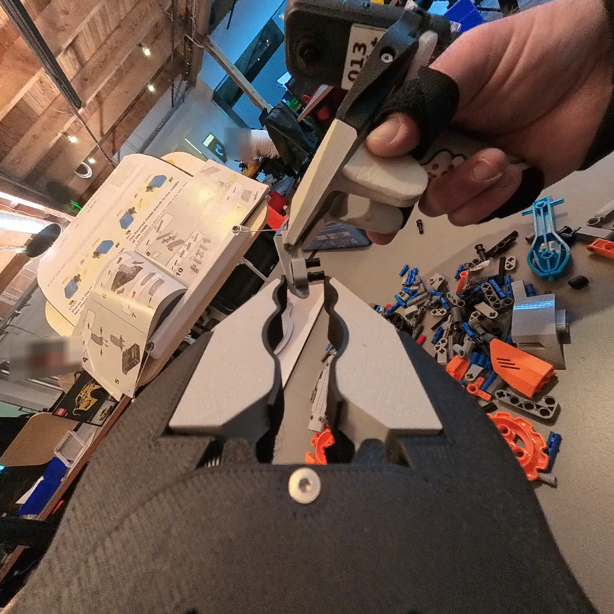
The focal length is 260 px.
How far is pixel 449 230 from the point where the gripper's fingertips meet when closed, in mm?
249

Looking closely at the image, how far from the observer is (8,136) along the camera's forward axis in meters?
3.65

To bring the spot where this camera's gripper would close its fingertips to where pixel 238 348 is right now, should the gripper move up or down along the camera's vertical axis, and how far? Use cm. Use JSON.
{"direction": "down", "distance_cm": 2.9}

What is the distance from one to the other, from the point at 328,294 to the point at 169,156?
46.7 cm

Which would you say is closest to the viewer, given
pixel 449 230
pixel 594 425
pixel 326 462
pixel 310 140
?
pixel 594 425

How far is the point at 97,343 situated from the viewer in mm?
354

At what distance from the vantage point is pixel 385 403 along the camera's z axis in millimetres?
69

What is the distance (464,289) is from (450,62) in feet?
0.59

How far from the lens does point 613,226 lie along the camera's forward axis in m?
0.19

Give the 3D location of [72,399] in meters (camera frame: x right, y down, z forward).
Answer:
(-1.385, 0.546, 1.519)

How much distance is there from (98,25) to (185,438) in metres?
6.28

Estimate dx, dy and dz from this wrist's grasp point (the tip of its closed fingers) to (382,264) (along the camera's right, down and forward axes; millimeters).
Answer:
(109, -46, 220)

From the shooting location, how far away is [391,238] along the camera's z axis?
0.17 metres

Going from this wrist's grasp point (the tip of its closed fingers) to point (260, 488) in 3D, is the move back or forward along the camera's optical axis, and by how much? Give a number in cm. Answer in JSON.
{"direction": "back", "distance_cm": 10.3}

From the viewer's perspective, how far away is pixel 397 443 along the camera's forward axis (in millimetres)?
61

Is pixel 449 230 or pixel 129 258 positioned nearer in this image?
pixel 449 230

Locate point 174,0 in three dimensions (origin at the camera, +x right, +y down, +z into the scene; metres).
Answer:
(-2.280, -5.272, 4.431)

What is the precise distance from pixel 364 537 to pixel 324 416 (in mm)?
245

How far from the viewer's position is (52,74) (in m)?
3.02

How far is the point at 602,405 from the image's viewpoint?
150mm

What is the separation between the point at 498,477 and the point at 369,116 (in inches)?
5.93

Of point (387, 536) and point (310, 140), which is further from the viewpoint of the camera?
point (310, 140)

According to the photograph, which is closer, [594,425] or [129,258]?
[594,425]

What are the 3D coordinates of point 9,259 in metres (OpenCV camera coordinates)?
(-5.616, -0.890, 4.862)

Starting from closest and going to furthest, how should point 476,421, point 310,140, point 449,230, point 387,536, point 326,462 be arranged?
1. point 387,536
2. point 476,421
3. point 326,462
4. point 449,230
5. point 310,140

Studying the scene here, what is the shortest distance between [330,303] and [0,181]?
539.5 cm

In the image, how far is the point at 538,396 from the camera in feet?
0.57
